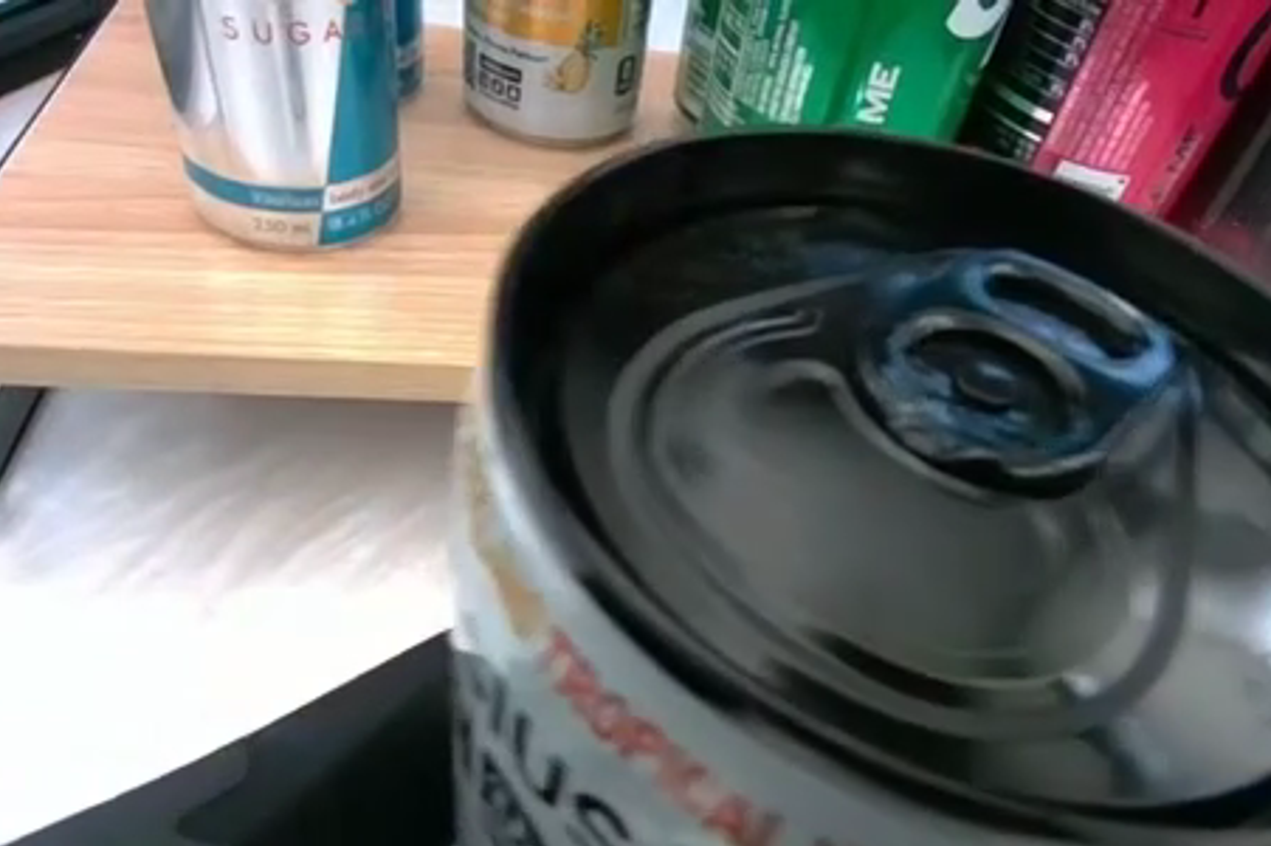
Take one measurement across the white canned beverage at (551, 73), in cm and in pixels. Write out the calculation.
Actual span ≈ 5.3 cm
Edge pixels: (466, 73), (641, 73)
Span in the image = 641 − 466 = 175 px
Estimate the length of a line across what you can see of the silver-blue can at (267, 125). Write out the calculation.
Actual span ≈ 4.8 cm
Edge pixels: (178, 125), (395, 125)
Span in the image = 395 − 178 = 217 px
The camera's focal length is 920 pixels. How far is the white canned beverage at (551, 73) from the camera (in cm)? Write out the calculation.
Depth = focal length × actual span ÷ span in the image = 920 × 5.3 ÷ 175 = 27.9 cm
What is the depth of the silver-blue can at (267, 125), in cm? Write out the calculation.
Depth = focal length × actual span ÷ span in the image = 920 × 4.8 ÷ 217 = 20.4 cm
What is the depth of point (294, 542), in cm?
22.4
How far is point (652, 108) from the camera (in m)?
0.308
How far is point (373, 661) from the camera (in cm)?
20.6
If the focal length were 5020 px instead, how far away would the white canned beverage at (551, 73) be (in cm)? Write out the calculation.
Depth = focal length × actual span ÷ span in the image = 5020 × 5.3 ÷ 175 = 152.0 cm
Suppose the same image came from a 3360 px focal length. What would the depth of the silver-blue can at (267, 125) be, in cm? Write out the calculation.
Depth = focal length × actual span ÷ span in the image = 3360 × 4.8 ÷ 217 = 74.3 cm
